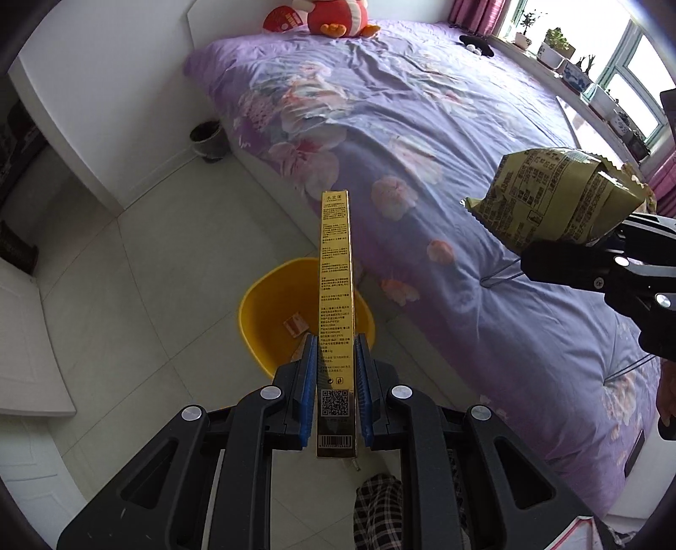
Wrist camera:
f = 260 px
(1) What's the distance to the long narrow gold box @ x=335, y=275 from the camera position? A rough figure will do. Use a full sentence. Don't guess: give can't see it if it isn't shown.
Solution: The camera is separated from the long narrow gold box @ x=335, y=275 by 14 cm.
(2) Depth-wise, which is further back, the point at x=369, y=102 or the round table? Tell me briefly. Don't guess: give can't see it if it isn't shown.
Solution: can't see it
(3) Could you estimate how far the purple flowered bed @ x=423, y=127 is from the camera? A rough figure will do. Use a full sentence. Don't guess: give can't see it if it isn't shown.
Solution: Looking through the camera, the purple flowered bed @ x=423, y=127 is about 49 cm away.
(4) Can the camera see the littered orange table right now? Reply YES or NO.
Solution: NO
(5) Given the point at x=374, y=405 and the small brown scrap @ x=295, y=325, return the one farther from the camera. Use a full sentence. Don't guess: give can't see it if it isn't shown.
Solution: Out of the point at x=374, y=405 and the small brown scrap @ x=295, y=325, the one further from the camera is the small brown scrap @ x=295, y=325.
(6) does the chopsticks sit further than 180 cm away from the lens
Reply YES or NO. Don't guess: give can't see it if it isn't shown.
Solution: can't see it
